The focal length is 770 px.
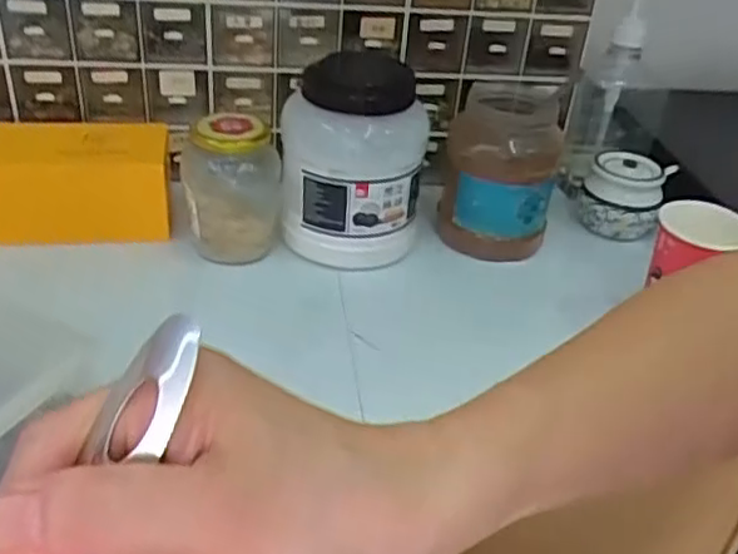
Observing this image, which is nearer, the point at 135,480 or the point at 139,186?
the point at 135,480

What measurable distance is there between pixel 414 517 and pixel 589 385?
0.087 meters

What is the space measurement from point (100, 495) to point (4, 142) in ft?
2.442

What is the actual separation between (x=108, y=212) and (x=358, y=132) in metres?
0.306

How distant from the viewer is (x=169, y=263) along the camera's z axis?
0.829m

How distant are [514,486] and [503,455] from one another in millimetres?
12

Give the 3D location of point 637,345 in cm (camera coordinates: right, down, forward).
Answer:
(9.8, 2.5, 28.2)

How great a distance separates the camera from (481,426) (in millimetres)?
231

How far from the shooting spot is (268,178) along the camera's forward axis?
0.808 metres

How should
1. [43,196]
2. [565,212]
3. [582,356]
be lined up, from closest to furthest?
[582,356], [43,196], [565,212]

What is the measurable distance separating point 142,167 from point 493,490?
671 millimetres

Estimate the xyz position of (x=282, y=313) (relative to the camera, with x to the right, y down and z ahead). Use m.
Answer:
(-0.095, 0.040, 0.842)

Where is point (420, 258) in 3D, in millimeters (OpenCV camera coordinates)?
(56, -20, 839)

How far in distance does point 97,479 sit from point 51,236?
0.760 metres

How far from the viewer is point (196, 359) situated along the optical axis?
201 mm

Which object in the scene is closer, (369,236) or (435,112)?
(369,236)

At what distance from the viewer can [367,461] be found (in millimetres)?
206

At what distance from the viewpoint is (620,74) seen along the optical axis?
900 mm

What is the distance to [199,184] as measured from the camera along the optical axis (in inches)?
30.21

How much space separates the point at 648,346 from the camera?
282 mm

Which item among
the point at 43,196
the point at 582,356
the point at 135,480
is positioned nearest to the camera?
the point at 135,480

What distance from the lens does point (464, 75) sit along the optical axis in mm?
897

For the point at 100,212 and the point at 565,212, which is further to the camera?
the point at 565,212
